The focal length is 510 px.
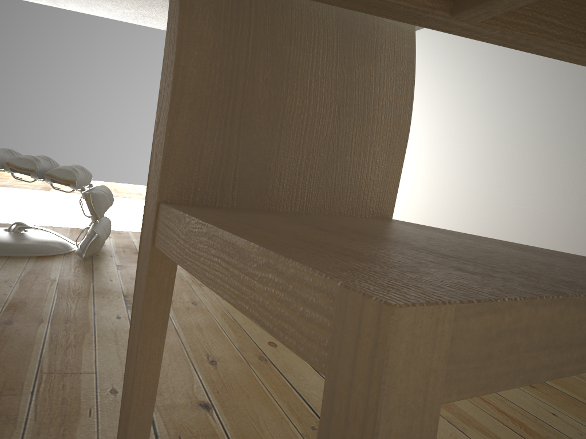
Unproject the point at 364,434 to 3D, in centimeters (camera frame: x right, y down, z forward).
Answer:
(3, 10, 22)

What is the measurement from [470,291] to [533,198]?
4.70 m

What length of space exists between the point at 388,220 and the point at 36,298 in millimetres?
1321

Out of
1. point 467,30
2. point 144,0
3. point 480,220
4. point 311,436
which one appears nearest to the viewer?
point 467,30

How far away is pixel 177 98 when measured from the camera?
1.78 feet

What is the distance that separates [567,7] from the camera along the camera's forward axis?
45 centimetres

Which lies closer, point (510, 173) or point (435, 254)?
point (435, 254)

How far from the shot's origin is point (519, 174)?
4666 millimetres

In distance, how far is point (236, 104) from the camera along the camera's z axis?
58cm

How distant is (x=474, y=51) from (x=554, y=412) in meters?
4.87

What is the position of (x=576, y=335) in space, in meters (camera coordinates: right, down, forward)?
(0.17, 0.08, 0.30)

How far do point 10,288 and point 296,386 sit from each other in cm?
107

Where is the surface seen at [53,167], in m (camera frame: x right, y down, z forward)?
(-1.16, -0.18, 2.46)

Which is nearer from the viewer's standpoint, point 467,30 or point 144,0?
point 467,30

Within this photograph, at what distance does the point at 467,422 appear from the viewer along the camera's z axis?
3.57 feet

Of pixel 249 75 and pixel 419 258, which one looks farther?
pixel 249 75

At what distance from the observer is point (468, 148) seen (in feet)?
17.5

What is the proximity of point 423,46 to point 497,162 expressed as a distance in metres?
2.05

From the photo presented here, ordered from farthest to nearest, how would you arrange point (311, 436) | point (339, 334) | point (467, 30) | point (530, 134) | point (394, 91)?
point (530, 134)
point (311, 436)
point (394, 91)
point (467, 30)
point (339, 334)

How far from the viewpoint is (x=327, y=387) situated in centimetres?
24

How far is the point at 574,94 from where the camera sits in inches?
165

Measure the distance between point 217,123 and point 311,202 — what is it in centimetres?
17

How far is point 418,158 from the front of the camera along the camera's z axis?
20.1 feet
